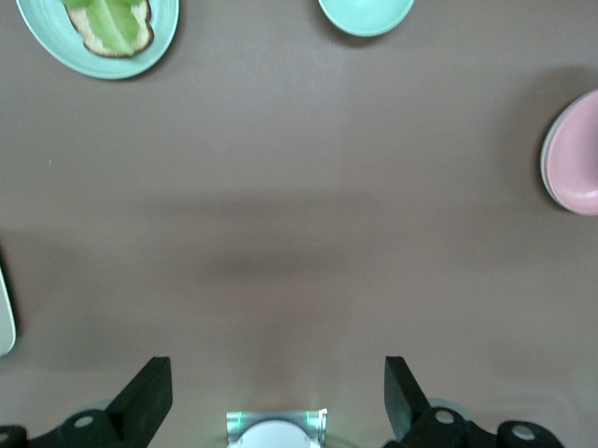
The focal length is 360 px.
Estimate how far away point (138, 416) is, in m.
0.121
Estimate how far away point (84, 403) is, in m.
0.655
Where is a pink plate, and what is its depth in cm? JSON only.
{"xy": [575, 154], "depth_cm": 58.4}
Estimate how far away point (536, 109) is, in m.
0.567
